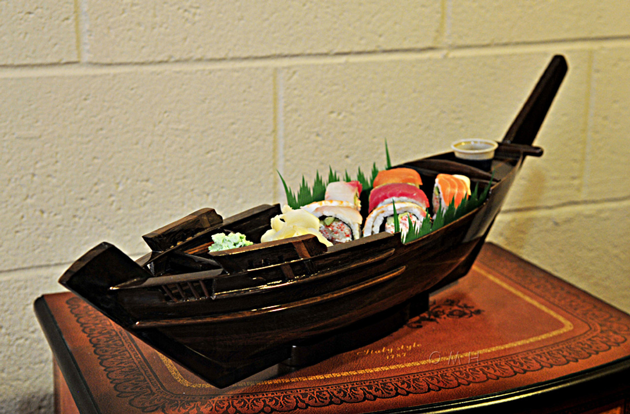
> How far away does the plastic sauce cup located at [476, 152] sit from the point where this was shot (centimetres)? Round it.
about 92 centimetres
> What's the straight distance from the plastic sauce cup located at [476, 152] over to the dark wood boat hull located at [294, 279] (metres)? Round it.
about 0.29 metres
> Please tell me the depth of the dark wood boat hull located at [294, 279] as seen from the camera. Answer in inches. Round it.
about 29 inches
